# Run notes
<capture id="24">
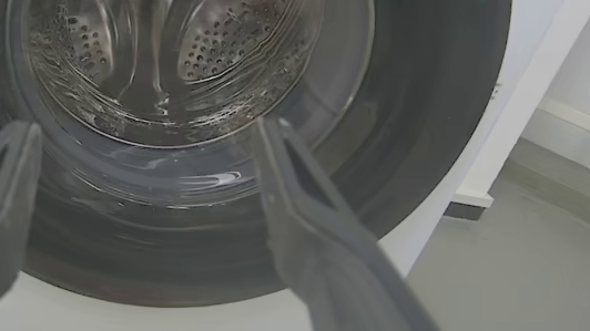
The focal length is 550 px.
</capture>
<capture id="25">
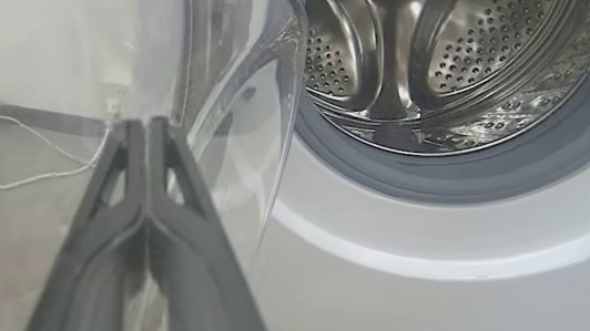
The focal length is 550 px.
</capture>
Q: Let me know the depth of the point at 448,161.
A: 24 inches
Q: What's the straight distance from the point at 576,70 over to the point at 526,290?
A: 9 inches
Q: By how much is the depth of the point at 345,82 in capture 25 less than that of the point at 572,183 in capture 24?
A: 35 inches
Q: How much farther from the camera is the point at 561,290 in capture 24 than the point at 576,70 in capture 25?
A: 31 inches
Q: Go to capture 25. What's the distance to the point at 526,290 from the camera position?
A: 25 inches
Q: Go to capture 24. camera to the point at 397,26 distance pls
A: 18 inches
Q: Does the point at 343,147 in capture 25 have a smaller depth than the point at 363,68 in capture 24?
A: nope
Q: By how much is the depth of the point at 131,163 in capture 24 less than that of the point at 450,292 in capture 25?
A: 5 inches
